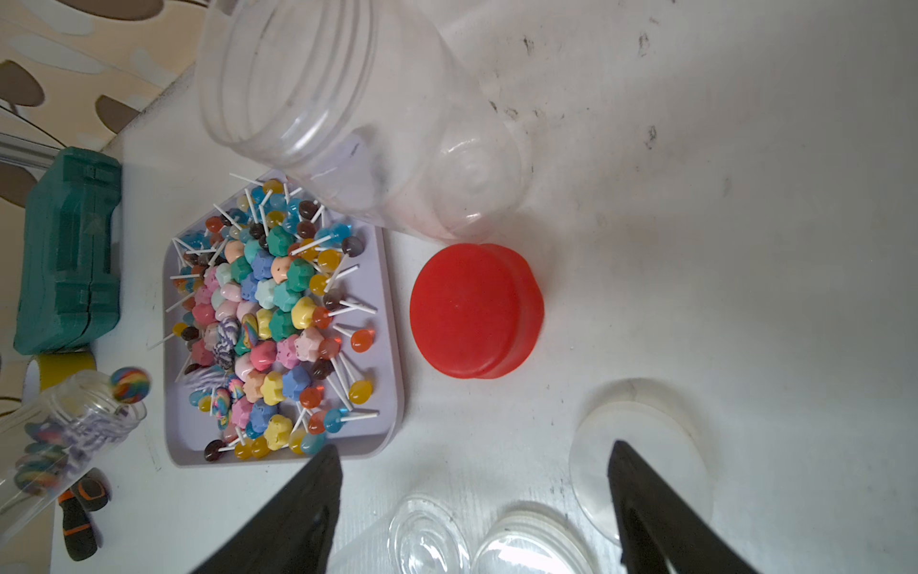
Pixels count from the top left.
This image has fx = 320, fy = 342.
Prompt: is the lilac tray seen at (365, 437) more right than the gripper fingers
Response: No.

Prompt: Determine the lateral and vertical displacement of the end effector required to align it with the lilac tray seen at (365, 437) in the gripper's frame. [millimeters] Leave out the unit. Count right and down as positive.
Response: [-70, 97]

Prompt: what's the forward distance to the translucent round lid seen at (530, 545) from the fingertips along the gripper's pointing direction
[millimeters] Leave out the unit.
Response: 29

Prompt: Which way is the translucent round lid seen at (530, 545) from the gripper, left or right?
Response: right

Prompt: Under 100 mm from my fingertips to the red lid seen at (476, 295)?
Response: Yes.

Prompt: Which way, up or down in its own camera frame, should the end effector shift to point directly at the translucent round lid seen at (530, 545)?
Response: down

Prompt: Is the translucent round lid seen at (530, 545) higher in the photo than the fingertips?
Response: No.

